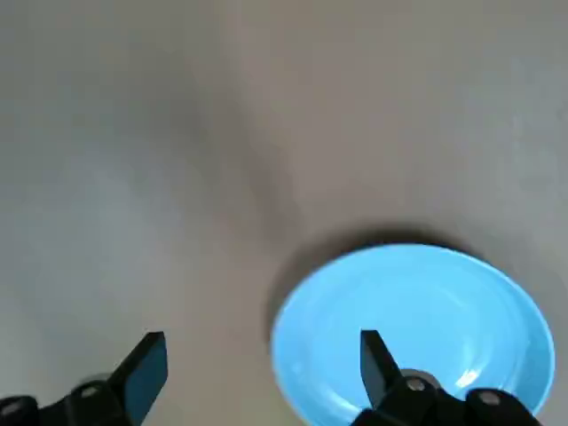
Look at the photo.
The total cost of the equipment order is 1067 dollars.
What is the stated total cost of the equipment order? 1067 dollars.
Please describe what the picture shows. A shiny blue plate rests on a plain greyish surface, with the two black fingers of a gripper visible at the lower edge.
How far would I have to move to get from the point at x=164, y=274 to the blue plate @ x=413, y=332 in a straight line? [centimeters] about 21 cm
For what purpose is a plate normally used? Serving or holding food.
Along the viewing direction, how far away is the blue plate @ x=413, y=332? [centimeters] about 27 cm
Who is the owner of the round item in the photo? The photo cannot show that.
